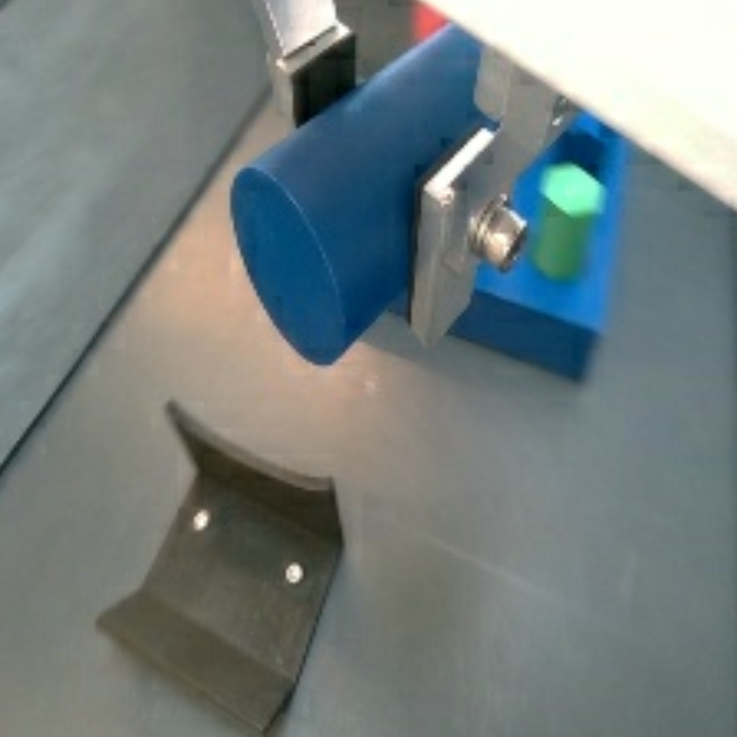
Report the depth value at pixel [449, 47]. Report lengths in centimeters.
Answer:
About 13.3 cm
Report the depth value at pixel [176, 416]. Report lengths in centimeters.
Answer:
About 33.4 cm
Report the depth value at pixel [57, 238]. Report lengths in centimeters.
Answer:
About 44.4 cm
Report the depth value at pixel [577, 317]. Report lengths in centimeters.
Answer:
About 37.9 cm
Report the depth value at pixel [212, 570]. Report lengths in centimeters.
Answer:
About 35.1 cm
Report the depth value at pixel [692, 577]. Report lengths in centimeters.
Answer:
About 34.2 cm
